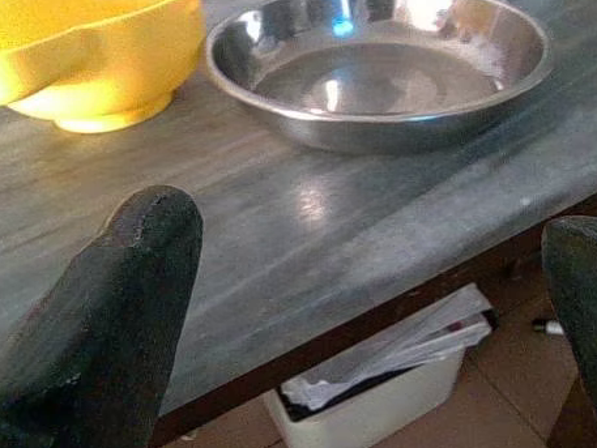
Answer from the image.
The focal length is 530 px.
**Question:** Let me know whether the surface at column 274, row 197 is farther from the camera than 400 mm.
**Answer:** No.

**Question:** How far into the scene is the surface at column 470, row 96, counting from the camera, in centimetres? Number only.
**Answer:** 24.6

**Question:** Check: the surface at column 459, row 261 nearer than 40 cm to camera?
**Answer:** Yes.

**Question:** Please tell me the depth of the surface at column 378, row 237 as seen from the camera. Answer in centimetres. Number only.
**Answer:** 18.5

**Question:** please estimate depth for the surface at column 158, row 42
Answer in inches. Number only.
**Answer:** 8.7

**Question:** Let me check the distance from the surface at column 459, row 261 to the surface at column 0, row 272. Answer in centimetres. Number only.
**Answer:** 15.9

